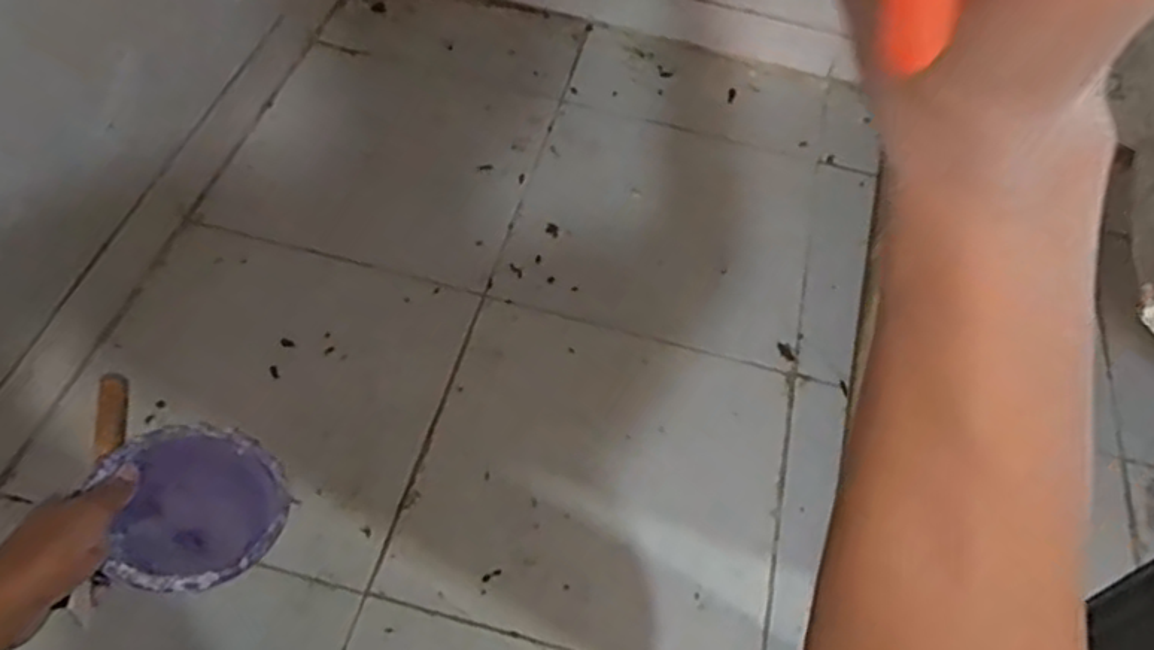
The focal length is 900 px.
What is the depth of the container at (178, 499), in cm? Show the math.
Edges: (78, 490), (289, 490)
Actual span ≈ 14.4 cm
Apparent span = 289 - 78 = 211 px
Distance = focal length · actual span / apparent span = 900 · 14.4 / 211 = 61.4 cm
